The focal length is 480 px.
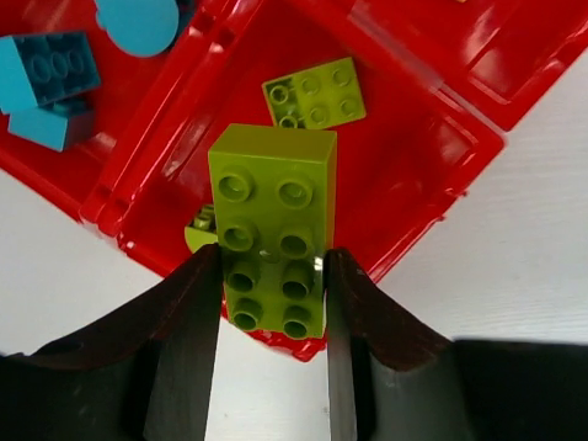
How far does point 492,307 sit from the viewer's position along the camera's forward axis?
30.5 centimetres

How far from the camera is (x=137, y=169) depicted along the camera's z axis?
20.6cm

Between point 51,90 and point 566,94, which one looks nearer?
point 51,90

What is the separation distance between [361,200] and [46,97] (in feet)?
0.56

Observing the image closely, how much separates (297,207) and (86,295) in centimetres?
26.0

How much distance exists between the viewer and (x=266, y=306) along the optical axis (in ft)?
0.48

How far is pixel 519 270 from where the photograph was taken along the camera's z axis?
0.29 meters

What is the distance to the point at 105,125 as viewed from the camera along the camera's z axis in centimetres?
28.2

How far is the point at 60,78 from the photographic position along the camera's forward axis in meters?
0.24

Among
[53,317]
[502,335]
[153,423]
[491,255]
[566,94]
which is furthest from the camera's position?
[53,317]

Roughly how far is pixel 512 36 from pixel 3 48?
23.4 cm

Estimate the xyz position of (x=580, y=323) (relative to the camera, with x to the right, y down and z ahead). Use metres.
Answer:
(0.179, 0.064, 0.303)

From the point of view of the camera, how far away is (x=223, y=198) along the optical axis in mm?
127

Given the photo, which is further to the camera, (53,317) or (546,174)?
(53,317)

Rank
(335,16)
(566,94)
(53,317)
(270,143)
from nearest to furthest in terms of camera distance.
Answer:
(270,143) → (335,16) → (566,94) → (53,317)

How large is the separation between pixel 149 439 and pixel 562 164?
0.871ft

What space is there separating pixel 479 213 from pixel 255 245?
189 millimetres

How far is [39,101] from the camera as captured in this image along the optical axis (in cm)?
21.9

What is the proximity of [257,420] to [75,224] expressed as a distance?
192 mm

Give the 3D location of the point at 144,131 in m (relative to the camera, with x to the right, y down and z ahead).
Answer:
(-0.062, -0.037, 0.199)

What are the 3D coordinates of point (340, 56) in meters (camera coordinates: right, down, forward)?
(0.024, -0.087, 0.251)

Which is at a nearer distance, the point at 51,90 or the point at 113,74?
the point at 51,90

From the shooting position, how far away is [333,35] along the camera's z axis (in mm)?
179
